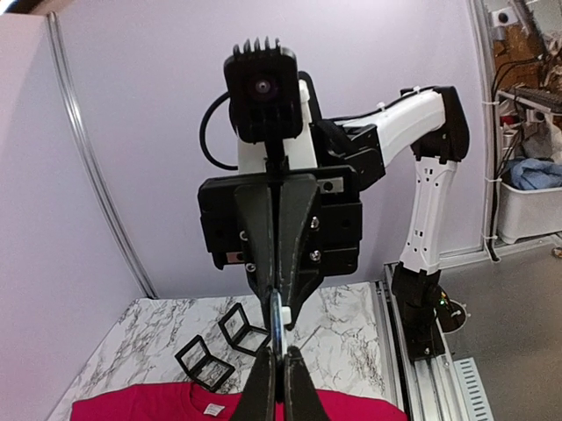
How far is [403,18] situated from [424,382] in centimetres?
70.0

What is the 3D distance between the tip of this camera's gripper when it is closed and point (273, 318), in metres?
0.01

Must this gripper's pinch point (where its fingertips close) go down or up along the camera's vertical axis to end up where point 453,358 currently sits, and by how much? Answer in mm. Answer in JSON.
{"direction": "down", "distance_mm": 221}

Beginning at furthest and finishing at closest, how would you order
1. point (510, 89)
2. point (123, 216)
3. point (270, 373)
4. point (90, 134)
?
point (123, 216)
point (90, 134)
point (510, 89)
point (270, 373)

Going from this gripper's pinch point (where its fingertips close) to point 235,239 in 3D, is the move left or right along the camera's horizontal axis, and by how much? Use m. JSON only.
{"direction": "left", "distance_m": 0.027}

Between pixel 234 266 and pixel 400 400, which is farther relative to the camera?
pixel 234 266

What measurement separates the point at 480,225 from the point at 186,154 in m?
0.77

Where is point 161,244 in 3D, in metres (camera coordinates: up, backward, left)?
(-0.112, -0.830, 0.345)

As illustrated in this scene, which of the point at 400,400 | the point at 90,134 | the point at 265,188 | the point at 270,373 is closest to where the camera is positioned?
the point at 270,373

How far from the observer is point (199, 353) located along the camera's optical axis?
58.7cm

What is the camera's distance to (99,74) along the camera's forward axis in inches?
25.62

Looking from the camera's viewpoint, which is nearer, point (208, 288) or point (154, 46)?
point (154, 46)

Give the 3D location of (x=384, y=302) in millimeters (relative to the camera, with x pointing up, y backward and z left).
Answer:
(-214, -614, -235)

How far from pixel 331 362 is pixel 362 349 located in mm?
63

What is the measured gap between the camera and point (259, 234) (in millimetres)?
138

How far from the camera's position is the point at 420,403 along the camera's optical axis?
37.6cm

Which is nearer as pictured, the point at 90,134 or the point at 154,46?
the point at 154,46

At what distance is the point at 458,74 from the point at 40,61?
1045mm

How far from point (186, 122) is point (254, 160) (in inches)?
21.89

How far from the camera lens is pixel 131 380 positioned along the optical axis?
53.3cm

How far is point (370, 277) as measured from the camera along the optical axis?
77.0 cm

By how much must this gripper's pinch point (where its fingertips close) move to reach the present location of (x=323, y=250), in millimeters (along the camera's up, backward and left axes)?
(26, -85, -27)

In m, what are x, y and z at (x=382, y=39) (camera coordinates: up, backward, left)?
(0.347, -0.533, -0.217)

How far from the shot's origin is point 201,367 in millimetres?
542

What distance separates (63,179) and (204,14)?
1.793ft

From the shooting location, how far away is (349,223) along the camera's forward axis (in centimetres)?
18.4

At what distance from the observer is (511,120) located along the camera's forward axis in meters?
0.63
